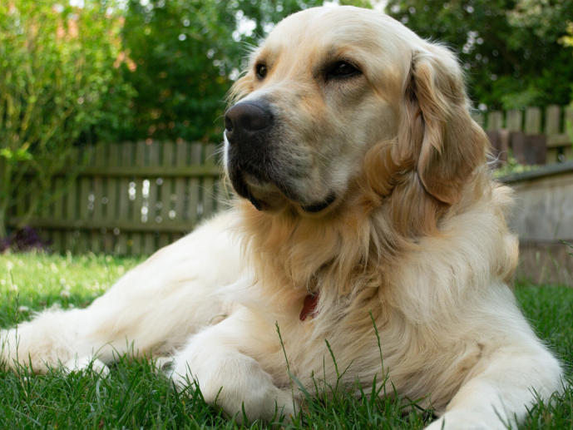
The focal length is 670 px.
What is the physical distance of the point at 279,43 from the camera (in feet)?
8.00

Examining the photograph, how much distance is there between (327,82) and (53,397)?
1319 mm

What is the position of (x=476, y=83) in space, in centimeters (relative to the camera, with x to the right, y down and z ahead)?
(522, -362, 1843)

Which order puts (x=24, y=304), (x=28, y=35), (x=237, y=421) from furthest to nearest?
(x=28, y=35) > (x=24, y=304) > (x=237, y=421)

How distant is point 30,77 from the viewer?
8.85 meters

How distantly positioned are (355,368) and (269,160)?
2.29 ft

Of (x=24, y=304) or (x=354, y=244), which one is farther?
(x=24, y=304)

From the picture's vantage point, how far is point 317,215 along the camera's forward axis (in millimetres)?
2284

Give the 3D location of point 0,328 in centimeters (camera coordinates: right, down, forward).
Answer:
(-135, 53, 317)

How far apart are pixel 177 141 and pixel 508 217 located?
365 inches

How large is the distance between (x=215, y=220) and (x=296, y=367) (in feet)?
4.87

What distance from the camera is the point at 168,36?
11.6 m

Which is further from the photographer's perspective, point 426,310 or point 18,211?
point 18,211

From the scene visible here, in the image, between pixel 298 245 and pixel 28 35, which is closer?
pixel 298 245

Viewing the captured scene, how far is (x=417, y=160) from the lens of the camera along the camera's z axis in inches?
90.8

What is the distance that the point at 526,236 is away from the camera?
6314mm

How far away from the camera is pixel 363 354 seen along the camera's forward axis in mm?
2092

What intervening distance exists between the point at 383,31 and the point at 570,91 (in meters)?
16.1

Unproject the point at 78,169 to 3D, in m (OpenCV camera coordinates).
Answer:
(-3.11, -0.68, 10.06)

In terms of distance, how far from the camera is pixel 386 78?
2320 millimetres

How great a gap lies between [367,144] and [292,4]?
450 inches

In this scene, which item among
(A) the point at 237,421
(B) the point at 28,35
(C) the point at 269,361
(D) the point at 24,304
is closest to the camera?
(A) the point at 237,421

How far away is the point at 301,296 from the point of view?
2.32 meters
